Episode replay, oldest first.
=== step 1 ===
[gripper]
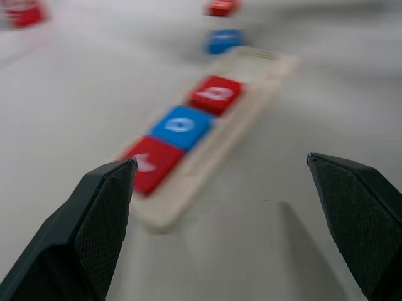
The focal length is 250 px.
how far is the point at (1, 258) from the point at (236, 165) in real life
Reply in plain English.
4.8 inches
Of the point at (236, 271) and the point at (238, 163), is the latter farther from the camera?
Yes.
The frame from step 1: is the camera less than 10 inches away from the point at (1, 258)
Yes.
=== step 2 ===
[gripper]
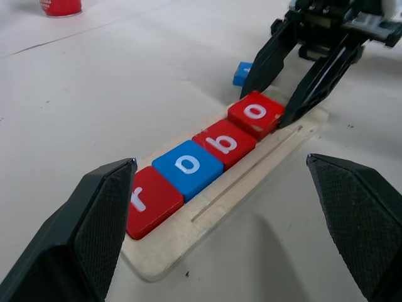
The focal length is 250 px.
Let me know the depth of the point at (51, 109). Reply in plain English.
Maybe 7.6 inches.
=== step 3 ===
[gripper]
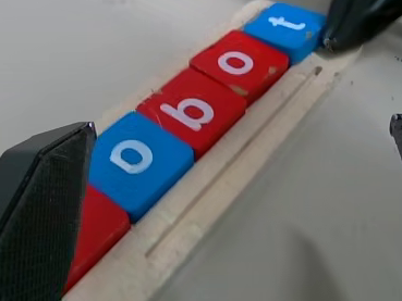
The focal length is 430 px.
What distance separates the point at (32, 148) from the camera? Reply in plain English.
Roughly 3.1 inches from the viewpoint.
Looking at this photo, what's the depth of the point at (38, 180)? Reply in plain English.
The point at (38, 180) sits about 2.8 inches away.
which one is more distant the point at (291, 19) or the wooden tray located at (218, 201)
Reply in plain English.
Farther: the point at (291, 19)
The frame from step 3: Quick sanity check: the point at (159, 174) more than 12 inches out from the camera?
No.
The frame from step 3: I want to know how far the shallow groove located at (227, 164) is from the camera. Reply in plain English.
About 5.8 inches from the camera.
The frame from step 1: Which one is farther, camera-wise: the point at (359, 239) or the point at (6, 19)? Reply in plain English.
That's the point at (6, 19).
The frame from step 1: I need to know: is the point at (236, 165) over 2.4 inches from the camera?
Yes.
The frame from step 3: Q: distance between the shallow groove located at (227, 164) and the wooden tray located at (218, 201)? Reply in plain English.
About 0.6 inches, straight-line.
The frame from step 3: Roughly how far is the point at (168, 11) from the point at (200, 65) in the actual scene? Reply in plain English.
Looks like 2.2 inches.
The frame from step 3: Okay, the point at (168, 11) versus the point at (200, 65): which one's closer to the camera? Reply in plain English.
The point at (200, 65), it seems.
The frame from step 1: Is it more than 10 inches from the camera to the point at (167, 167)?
No.
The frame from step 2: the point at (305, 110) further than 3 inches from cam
Yes.
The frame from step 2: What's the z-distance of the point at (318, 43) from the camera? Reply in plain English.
The camera is 7.5 inches from the point at (318, 43).
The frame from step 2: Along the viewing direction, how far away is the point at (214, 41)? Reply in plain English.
11.3 inches from the camera.
